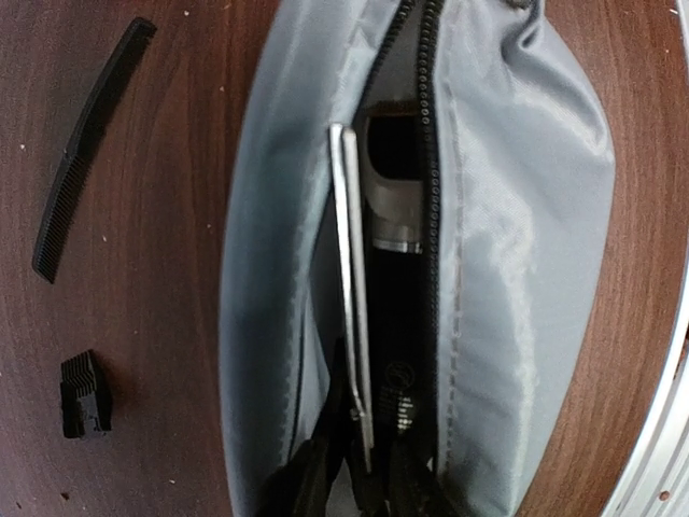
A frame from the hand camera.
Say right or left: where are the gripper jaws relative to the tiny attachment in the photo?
right
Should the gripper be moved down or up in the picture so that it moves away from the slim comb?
down
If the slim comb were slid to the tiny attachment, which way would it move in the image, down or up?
down
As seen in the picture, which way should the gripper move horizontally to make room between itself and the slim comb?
right
